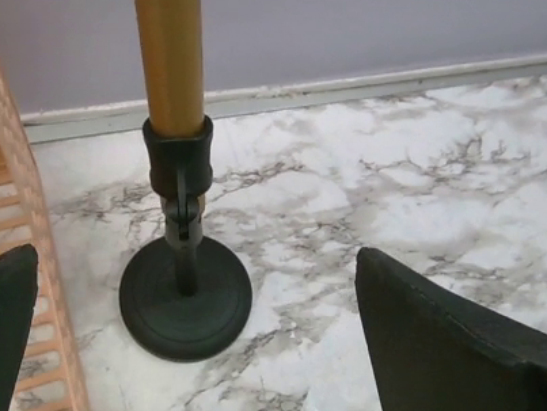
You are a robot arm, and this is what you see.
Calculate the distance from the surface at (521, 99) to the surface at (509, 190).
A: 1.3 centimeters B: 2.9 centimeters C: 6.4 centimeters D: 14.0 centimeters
D

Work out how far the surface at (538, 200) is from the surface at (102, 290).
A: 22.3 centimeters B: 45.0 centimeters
B

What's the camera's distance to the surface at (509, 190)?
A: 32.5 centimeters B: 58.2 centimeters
B

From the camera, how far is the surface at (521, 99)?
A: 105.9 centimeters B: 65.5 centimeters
B

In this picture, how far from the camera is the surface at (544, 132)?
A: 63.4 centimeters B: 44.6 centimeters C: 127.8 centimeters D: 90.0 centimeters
A

